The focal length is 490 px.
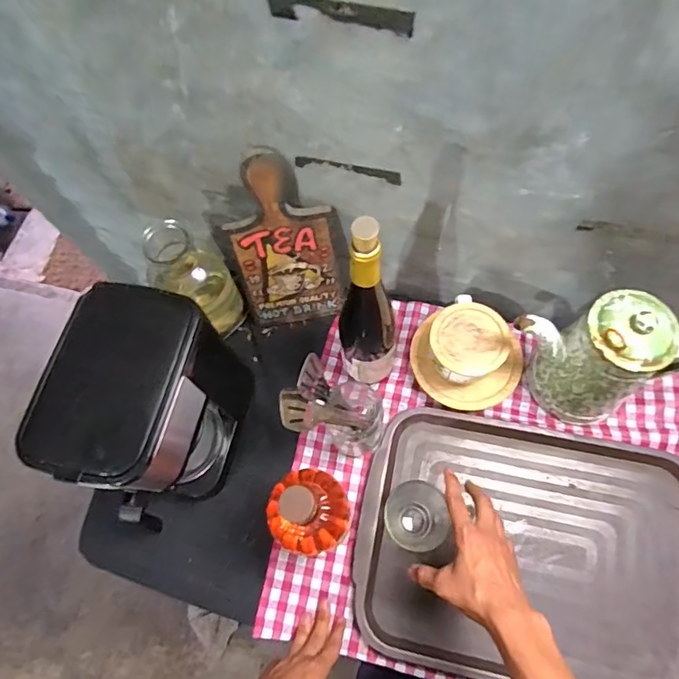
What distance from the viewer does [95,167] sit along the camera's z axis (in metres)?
0.69

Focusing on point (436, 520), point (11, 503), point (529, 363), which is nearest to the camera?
point (436, 520)

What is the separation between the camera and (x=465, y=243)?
0.62 metres

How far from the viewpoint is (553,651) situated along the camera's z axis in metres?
0.40

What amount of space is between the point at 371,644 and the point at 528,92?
61.7cm

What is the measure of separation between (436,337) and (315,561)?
0.33m

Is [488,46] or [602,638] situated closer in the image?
[488,46]

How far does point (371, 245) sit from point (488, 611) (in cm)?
34.4

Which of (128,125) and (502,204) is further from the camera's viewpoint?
(128,125)

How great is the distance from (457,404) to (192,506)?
0.38 meters

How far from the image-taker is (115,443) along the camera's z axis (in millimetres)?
462

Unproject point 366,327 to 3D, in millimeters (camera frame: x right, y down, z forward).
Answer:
(33, -14, 583)

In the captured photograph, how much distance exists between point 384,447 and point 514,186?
0.38m

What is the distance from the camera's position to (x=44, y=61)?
53.0 cm

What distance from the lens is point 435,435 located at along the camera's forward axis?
68.9cm

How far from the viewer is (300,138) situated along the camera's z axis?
1.741 feet

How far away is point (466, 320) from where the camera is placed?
63.7 centimetres

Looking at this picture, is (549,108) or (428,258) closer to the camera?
(549,108)

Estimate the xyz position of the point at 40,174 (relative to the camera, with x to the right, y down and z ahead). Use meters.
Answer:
(-0.444, -0.246, 0.741)

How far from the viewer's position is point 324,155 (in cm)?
54.5

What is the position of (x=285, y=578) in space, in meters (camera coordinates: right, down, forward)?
(-0.068, 0.305, 0.639)

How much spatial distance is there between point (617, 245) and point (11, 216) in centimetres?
222.7

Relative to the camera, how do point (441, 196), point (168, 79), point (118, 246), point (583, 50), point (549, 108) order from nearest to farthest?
1. point (583, 50)
2. point (549, 108)
3. point (168, 79)
4. point (441, 196)
5. point (118, 246)
